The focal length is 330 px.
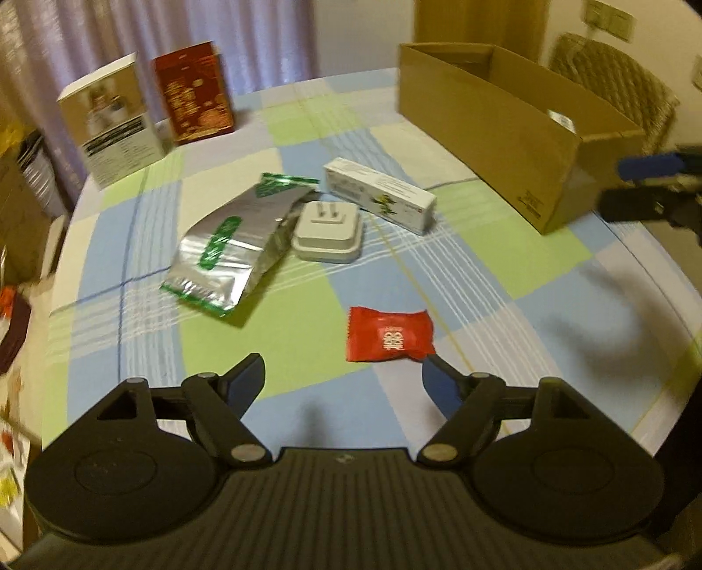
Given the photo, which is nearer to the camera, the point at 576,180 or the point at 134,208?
the point at 576,180

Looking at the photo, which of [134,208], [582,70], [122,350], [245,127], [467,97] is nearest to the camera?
[122,350]

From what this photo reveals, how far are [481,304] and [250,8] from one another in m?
1.473

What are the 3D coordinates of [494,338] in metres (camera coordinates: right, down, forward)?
(0.126, 0.049, 0.251)

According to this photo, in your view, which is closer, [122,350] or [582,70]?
[122,350]

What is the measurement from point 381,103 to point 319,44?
38.85 inches

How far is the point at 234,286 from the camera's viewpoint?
0.260 meters

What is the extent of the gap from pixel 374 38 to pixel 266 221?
2.797 feet

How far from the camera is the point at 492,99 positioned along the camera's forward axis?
30.1 cm

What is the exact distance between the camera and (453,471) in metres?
0.055

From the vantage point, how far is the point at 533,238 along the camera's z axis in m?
0.321

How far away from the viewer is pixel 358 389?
9.17 inches

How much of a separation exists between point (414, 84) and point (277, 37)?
114.4cm

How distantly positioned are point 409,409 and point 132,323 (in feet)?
0.876

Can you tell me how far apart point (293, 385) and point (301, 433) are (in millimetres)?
38

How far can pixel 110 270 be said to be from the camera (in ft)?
1.039

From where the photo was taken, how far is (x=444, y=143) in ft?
1.405

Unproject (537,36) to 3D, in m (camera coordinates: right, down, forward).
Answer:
(0.610, -0.769, 0.679)

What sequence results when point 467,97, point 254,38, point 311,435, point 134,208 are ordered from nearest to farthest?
point 311,435, point 467,97, point 134,208, point 254,38

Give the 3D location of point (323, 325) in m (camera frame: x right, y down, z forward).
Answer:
(-0.017, 0.037, 0.269)

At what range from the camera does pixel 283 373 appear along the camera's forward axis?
0.243 m

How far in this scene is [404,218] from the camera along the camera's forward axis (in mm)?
325

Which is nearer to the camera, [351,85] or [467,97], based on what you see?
[467,97]
